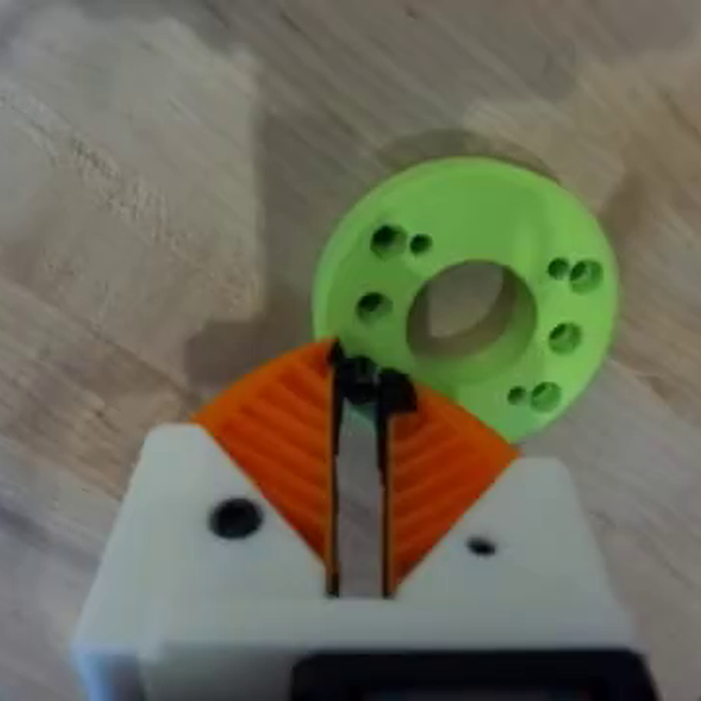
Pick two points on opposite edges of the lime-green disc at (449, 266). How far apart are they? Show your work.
Actual span: about 8.4 cm
Edge pixels: (351, 213), (606, 351)
Apparent span = sqrt((606 - 351)^2 + (351 - 213)^2) = 290 px
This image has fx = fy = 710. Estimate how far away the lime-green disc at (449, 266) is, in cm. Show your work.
Depth = focal length * actual span / apparent span = 710 * 8.4 / 290 = 20.6 cm
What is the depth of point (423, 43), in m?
0.19
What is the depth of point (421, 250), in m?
0.19
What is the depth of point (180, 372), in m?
0.22
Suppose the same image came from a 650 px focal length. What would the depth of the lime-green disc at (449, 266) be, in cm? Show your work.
Depth = focal length * actual span / apparent span = 650 * 8.4 / 290 = 18.8 cm
